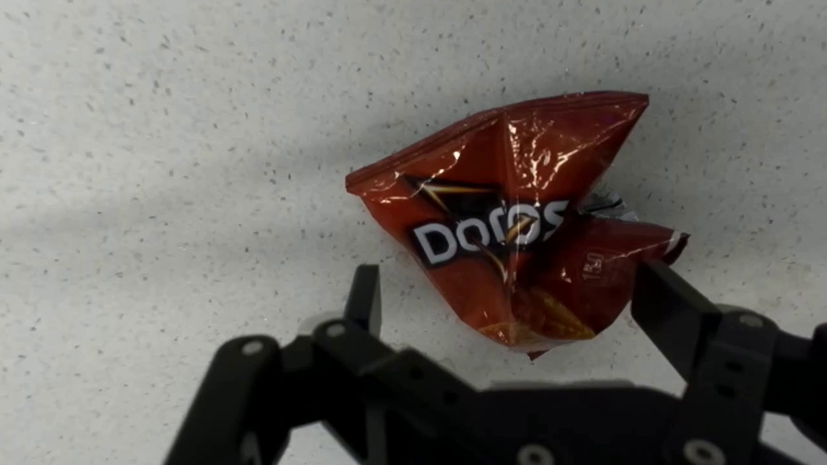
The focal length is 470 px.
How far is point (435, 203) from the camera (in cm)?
18.8
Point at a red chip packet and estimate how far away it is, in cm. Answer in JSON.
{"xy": [475, 196], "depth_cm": 18.6}
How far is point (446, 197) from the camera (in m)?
0.19
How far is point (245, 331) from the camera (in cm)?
25.4
